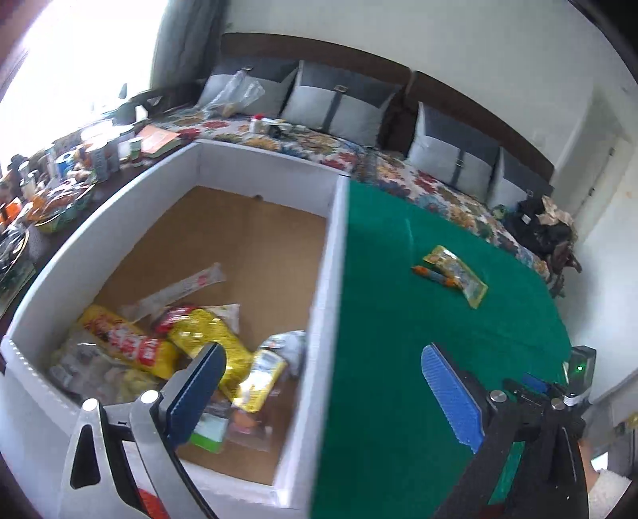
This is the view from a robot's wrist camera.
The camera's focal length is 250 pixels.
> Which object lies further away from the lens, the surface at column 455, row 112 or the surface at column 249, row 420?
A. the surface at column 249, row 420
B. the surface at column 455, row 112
B
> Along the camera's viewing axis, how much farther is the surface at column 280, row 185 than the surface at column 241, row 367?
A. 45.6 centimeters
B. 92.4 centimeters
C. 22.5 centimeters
C
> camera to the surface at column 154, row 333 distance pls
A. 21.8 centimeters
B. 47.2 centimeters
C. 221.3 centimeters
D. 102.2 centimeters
A
